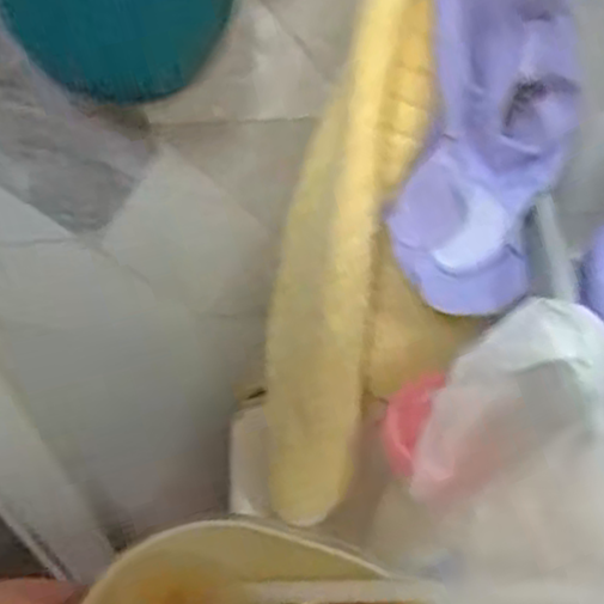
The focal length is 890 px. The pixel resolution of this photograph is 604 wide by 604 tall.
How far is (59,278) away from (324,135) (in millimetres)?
203

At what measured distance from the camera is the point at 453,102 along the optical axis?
0.37 metres

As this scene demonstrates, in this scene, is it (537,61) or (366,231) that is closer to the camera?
(537,61)

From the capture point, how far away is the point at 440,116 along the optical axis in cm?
37.7

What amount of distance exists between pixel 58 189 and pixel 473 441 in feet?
0.78

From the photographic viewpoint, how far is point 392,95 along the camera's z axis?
0.38 m

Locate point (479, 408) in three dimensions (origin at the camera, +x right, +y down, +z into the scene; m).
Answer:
(0.084, 0.050, 0.409)

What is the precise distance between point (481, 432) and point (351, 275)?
0.10m

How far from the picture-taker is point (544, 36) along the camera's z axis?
0.35m

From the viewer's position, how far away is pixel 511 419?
1.315ft

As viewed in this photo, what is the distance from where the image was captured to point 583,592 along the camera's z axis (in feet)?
1.96

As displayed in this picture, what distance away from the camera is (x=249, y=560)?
47.6 cm

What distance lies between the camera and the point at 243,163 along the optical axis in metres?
0.46

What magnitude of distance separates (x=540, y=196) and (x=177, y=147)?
173 millimetres

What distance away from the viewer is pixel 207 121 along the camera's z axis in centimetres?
42.8

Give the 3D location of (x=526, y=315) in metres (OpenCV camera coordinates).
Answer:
(0.098, 0.006, 0.376)

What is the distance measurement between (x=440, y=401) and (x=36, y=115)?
0.732 ft

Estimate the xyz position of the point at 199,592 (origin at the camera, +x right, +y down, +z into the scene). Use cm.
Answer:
(-5.4, 15.6, 47.5)

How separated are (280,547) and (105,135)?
22.5 cm
